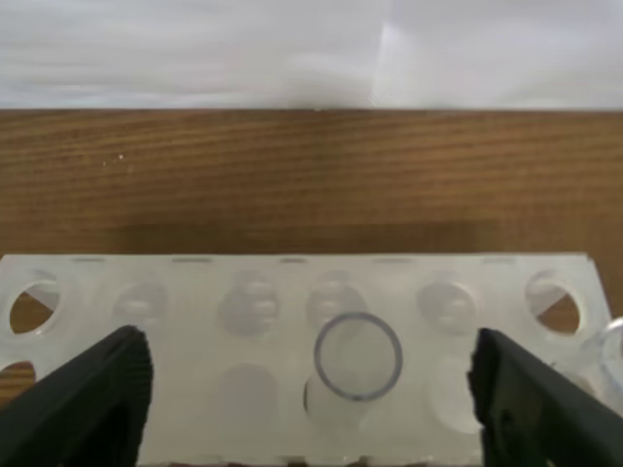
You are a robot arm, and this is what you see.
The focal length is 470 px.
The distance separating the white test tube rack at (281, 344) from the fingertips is 4 centimeters.
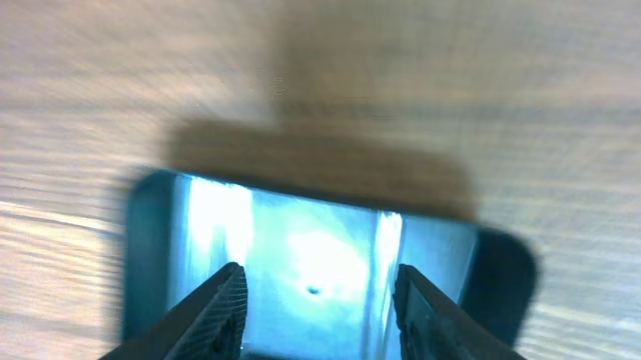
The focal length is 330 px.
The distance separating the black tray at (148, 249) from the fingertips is 11 centimeters.
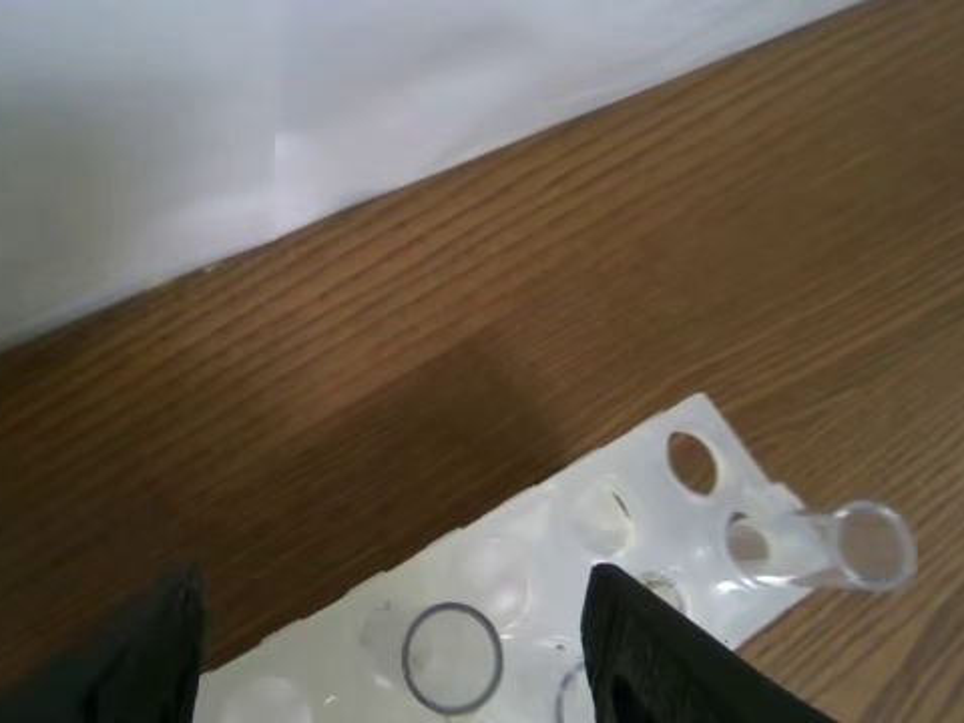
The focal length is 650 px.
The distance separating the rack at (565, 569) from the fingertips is 7 centimeters.
